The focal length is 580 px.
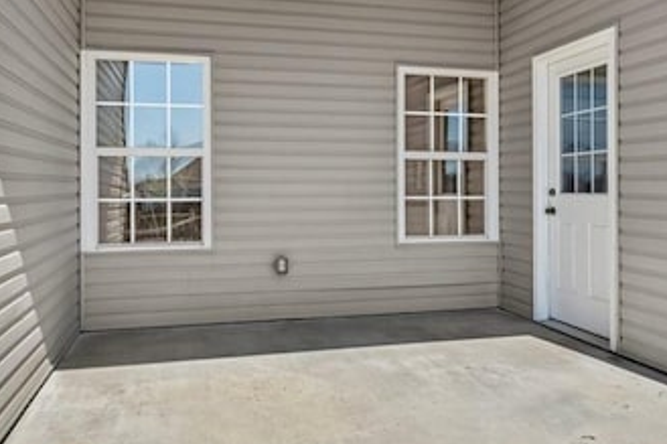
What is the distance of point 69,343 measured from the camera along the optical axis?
13.0 ft

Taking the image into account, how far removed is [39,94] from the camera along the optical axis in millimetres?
3193

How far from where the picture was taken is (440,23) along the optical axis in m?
4.88

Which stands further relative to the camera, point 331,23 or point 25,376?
point 331,23

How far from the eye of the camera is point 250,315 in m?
4.63

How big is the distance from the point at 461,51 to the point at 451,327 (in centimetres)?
234

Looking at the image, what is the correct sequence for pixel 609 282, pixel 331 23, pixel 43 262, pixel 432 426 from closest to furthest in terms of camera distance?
pixel 432 426, pixel 43 262, pixel 609 282, pixel 331 23

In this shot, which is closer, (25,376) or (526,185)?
(25,376)

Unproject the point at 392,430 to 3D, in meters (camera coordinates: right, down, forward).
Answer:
(0.26, 0.92, 2.62)

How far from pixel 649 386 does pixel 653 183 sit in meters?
1.15

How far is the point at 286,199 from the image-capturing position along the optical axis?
466cm

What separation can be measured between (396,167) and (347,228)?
662 mm

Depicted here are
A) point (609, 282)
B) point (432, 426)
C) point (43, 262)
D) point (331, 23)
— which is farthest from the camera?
point (331, 23)

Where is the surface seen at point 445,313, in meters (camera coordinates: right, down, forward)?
(0.94, 0.76, 4.96)

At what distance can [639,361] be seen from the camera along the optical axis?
3576mm

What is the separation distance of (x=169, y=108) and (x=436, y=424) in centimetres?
308

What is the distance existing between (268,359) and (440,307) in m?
1.90

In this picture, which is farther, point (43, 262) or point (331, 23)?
point (331, 23)

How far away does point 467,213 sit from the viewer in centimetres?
514

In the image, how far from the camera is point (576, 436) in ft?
8.36

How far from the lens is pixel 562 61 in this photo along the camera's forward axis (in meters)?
4.30

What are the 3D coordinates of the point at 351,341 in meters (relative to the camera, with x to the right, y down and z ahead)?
(0.13, 0.82, 4.08)

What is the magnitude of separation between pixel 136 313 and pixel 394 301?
2.06 metres
